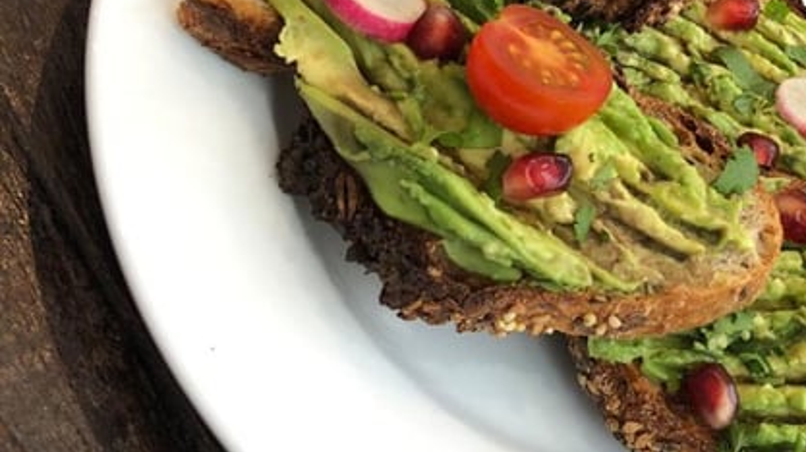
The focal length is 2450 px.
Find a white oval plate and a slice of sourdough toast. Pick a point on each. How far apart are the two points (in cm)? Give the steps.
White oval plate: at (381, 385), depth ≈ 56.0 cm
Slice of sourdough toast: at (459, 161), depth ≈ 56.3 cm
Difference across the image ≈ 5.4 cm
Depth difference = 56.3 − 56.0 = 0.3 cm
Straight-line distance = √(difference across the image² + depth difference²) = √(5.4² + 0.3²) = 5.4 cm
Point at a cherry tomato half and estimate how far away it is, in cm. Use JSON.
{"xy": [536, 72], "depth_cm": 55.8}
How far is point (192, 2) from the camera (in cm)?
56.1
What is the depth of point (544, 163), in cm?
56.0
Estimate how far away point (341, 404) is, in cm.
54.9
